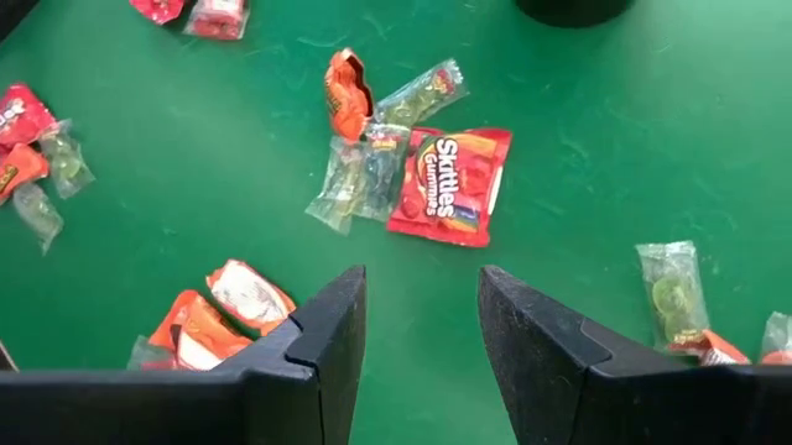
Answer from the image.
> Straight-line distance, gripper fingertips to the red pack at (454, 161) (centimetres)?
Around 20.5 centimetres, I'd say.
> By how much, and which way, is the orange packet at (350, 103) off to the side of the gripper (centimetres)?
Best guess: 4.6 centimetres left.
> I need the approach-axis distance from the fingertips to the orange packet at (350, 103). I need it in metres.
Roughly 0.237 metres ahead of the tips.
